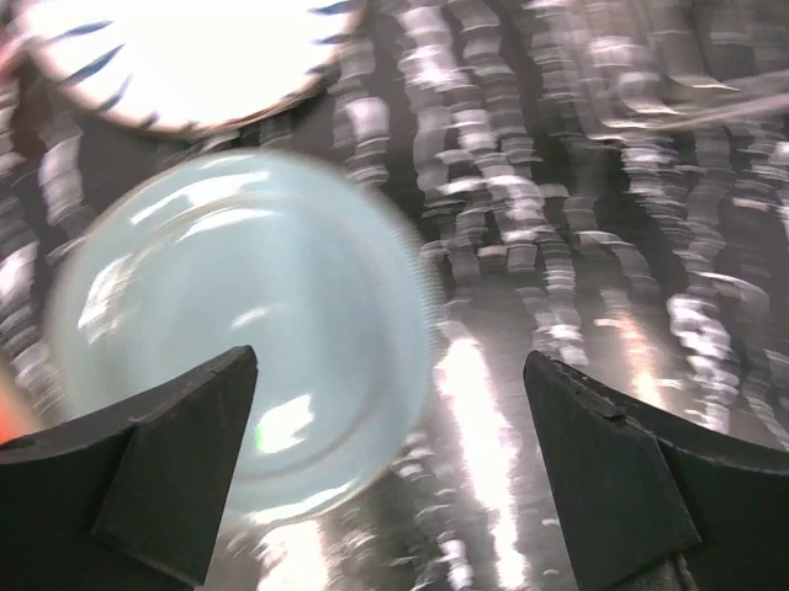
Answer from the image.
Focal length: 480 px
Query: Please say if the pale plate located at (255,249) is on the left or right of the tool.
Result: left
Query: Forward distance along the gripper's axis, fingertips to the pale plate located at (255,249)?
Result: 139 mm
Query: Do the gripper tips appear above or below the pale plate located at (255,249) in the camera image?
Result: below
